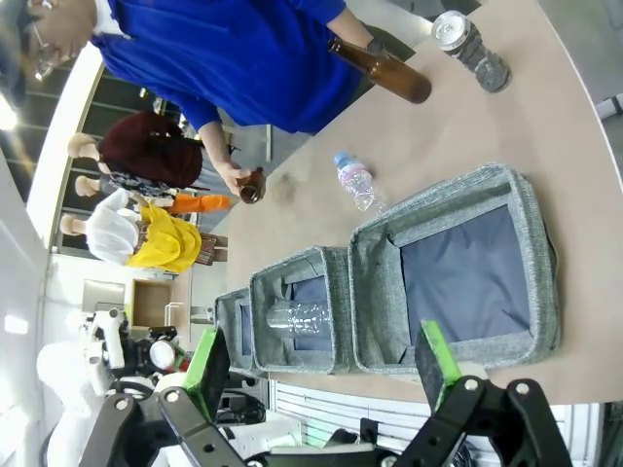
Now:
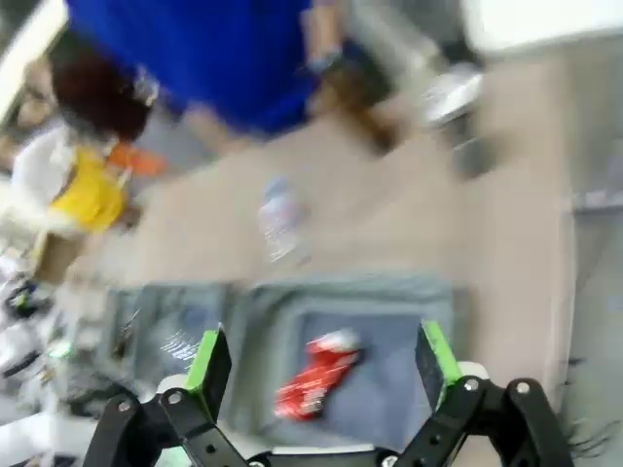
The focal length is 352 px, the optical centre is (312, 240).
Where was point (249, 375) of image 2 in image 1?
[367, 315]
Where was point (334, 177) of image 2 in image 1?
[390, 131]
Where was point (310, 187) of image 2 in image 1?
[372, 147]
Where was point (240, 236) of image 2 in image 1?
[325, 211]
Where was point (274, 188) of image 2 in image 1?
[343, 157]
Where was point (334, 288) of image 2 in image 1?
[419, 209]
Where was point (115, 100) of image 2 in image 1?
[164, 146]
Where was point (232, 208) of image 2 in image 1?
[310, 191]
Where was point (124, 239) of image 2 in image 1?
[210, 271]
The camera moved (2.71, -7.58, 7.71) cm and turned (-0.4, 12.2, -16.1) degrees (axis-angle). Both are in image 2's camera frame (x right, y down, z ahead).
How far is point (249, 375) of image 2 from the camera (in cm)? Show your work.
Match in image 1: (367, 315)
Lens distortion: too large to triangulate
Depth by eye ~ 48.5 cm
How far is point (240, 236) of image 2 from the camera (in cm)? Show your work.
Match in image 1: (325, 211)
Lens distortion: small
Without the rotation = (325, 211) rotated by (0.4, -12.2, 16.1) degrees = (258, 202)
Shift in y = 202 - 236 = -34 px
Pixels from centre = 202 - 240 = -38 px
Depth = (focal length * move down - pixels from centre * move ahead) / shift = (352 * (-7.58) - (-38) * 7.71) / (-34) = (-2668.16 - (-292.98)) / (-34) = -2375.18 / (-34) = 69.9 cm
